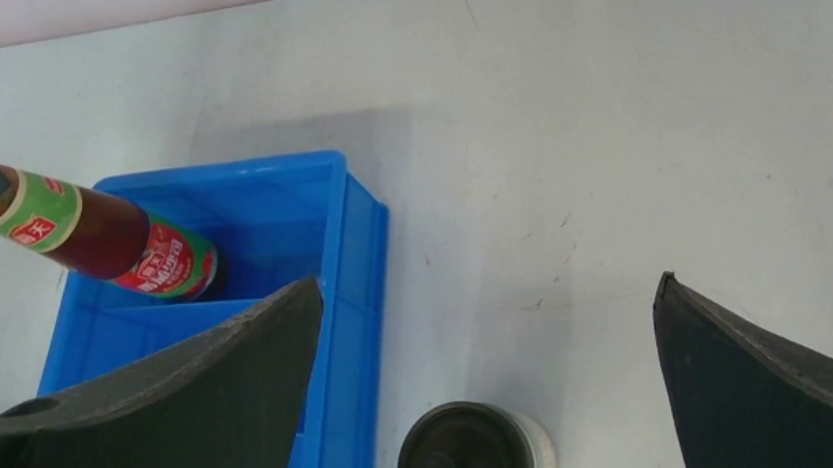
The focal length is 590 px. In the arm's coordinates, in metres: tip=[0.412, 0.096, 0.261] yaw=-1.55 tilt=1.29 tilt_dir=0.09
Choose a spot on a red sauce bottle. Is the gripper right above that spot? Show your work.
Red sauce bottle: pixel (81, 226)
Spot straight below the gripper: (582, 399)
Gap right in the picture ≈ -0.260 m
Gap up in the picture ≈ 0.084 m
Picture right, in the arm's axes = (cos(yaw), sin(yaw)) = (cos(-1.55), sin(-1.55)) = (0.021, -1.000)
Picture up, in the arm's axes = (-sin(yaw), cos(yaw)) = (1.000, 0.021)
Move = gap right × picture right + gap up × picture up = -0.260 × (0.021, -1.000) + 0.084 × (1.000, 0.021) = (0.079, 0.262) m
New position = tip + move = (0.412, 0.096) + (0.079, 0.262) = (0.491, 0.358) m
Length of the move = √(0.079² + 0.262²) = 0.274 m
Lined up (within 0.02 m)? 0.274 ≥ 0.02, so no
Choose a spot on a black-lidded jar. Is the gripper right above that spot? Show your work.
Black-lidded jar: pixel (476, 459)
Spot straight below the gripper: (582, 399)
Gap right in the picture ≈ -0.040 m
Gap up in the picture ≈ -0.036 m
Picture right, in the arm's axes = (cos(yaw), sin(yaw)) = (cos(-1.55), sin(-1.55)) = (0.021, -1.000)
Picture up, in the arm's axes = (-sin(yaw), cos(yaw)) = (1.000, 0.021)
Move = gap right × picture right + gap up × picture up = -0.040 × (0.021, -1.000) + (-0.036) × (1.000, 0.021) = (-0.037, 0.039) m
New position = tip + move = (0.412, 0.096) + (-0.037, 0.039) = (0.375, 0.135) m
Length of the move = √((-0.037)² + 0.039²) = 0.054 m
Lined up (within 0.02 m)? 0.054 ≥ 0.02, so no
